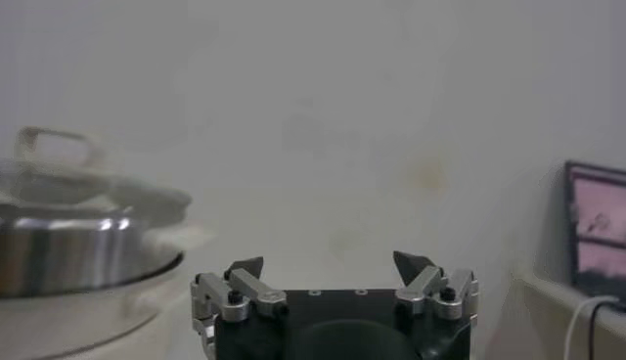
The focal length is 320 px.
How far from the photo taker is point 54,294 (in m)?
0.28

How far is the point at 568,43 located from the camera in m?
0.67

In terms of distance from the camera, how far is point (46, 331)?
284 mm

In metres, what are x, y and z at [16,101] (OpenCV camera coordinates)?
(-0.675, -0.191, 0.720)

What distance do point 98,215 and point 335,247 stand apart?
491 mm

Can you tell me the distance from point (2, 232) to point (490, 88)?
795 millimetres

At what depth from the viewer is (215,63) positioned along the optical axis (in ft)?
2.35

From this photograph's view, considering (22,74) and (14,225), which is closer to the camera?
(14,225)

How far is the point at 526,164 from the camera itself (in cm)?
68.6

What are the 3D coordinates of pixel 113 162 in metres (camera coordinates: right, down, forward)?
(-0.455, -0.052, 0.721)

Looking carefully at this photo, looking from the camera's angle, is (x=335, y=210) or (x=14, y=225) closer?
(x=14, y=225)

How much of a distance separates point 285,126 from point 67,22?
54.3 centimetres

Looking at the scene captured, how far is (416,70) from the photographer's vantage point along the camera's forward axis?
68.7cm

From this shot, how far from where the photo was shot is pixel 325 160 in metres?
0.71

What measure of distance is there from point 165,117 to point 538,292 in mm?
855

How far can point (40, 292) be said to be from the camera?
0.895 ft

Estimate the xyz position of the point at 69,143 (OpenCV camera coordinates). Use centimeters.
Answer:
(-55.4, -9.6, 71.9)

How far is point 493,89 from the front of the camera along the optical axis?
682 millimetres

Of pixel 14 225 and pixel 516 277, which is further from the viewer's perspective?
pixel 516 277

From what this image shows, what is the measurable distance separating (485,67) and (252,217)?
23.52 inches

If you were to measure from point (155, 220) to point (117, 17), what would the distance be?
0.63 meters
